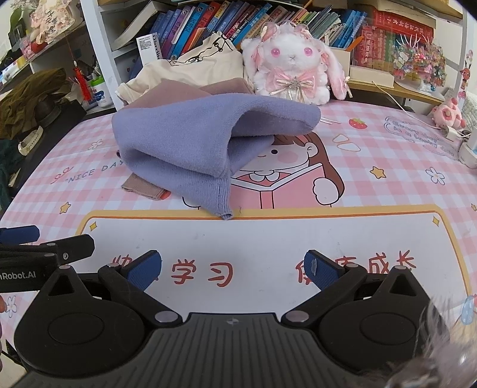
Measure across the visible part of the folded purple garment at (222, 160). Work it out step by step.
Physical span ≈ 13.7 cm
Endpoints: (212, 95), (231, 217)
Span in pixels = √((231 − 212)² + (217 − 95)²) = 123 px
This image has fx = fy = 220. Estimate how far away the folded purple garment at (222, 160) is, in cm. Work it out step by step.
Distance = focal length × physical span / span in pixels = 220 × 13.7 / 123 = 24.5 cm
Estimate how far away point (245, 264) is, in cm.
20.4
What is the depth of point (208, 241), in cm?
22.6
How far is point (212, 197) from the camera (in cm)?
24.1
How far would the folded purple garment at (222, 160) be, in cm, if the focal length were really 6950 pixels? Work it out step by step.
Distance = focal length × physical span / span in pixels = 6950 × 13.7 / 123 = 774.1 cm
